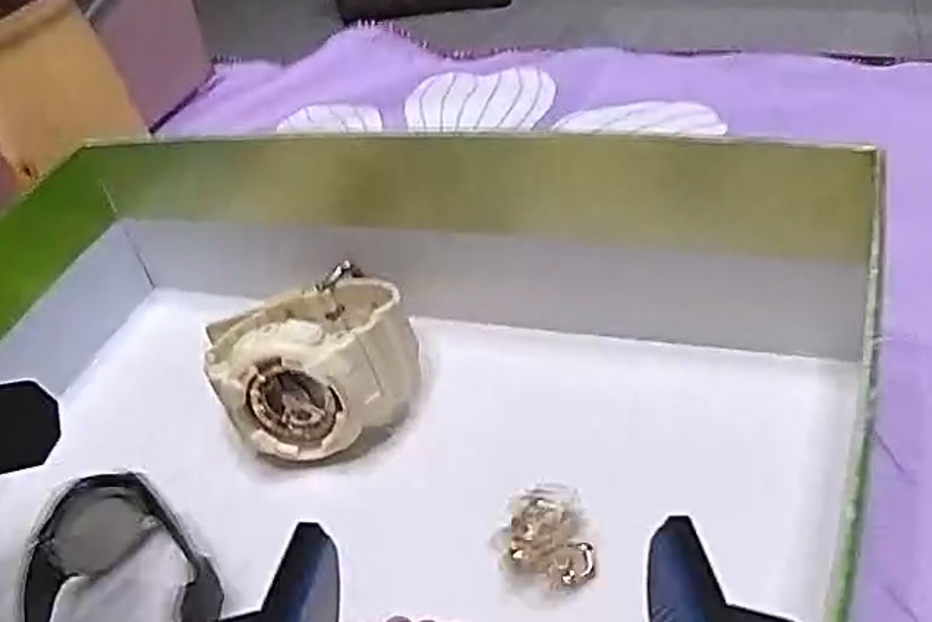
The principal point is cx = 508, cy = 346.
**In mm, what is the displacement from the camera's optical center to the cream watch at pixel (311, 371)? Use the axes x right, y down, z forward.**
(-51, 15, 241)

